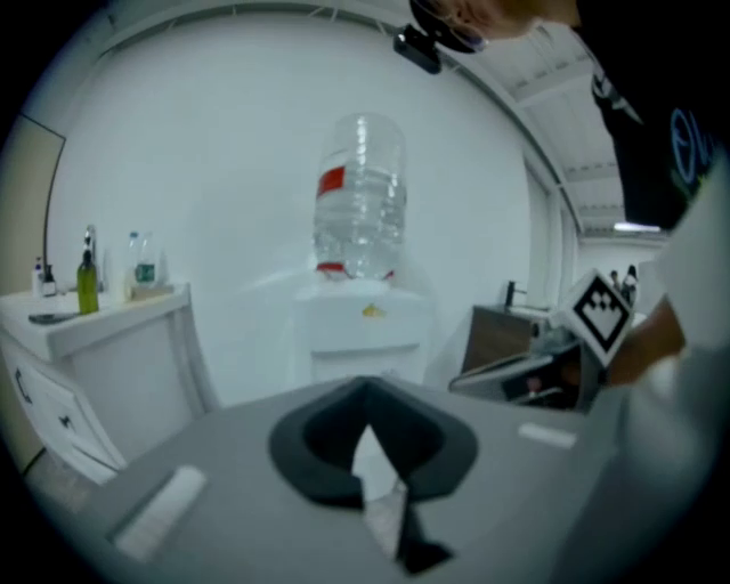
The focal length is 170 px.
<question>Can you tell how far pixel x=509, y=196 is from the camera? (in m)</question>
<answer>Approximately 1.069 m</answer>
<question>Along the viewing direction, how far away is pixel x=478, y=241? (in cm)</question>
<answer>Approximately 95.1 cm</answer>
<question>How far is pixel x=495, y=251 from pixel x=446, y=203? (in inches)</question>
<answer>Approximately 22.0 in</answer>
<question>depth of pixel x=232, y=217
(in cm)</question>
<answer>Approximately 48.5 cm</answer>
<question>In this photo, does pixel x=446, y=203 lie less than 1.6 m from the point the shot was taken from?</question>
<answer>Yes</answer>
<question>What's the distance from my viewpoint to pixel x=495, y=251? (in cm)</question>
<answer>Approximately 103.3 cm</answer>
